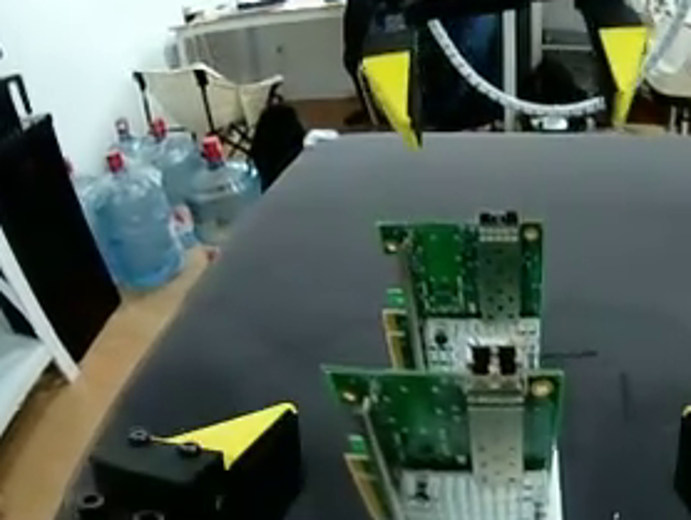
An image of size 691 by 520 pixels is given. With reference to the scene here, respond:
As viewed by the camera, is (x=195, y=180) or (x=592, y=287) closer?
(x=592, y=287)

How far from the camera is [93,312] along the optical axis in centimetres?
164.4

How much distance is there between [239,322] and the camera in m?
0.411

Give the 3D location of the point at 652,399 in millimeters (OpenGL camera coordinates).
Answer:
(181, -90, -271)

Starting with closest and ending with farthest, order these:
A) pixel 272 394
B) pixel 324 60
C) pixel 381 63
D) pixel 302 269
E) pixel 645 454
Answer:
pixel 381 63 → pixel 645 454 → pixel 272 394 → pixel 302 269 → pixel 324 60

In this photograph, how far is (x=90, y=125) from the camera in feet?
6.775

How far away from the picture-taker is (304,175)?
0.613 m

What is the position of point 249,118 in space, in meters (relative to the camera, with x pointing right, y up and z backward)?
(-0.429, 0.589, -2.170)

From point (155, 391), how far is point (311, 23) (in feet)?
9.768

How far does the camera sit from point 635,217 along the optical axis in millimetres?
427

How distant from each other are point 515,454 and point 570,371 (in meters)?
0.186

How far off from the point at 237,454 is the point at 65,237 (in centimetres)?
169.7

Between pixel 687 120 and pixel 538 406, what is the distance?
7.279 feet

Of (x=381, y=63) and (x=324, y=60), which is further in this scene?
(x=324, y=60)

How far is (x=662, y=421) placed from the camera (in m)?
0.256

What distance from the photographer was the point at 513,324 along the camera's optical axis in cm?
21.0

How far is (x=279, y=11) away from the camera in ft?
7.509

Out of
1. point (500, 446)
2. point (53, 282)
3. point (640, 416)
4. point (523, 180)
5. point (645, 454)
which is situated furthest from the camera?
point (53, 282)

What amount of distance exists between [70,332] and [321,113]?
2.081 meters

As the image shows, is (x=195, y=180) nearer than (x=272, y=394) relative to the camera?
No

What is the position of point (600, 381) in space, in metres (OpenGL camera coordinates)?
(0.155, -0.079, -0.293)

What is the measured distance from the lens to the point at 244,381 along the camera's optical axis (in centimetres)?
35.7

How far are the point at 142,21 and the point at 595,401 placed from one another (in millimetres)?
2627
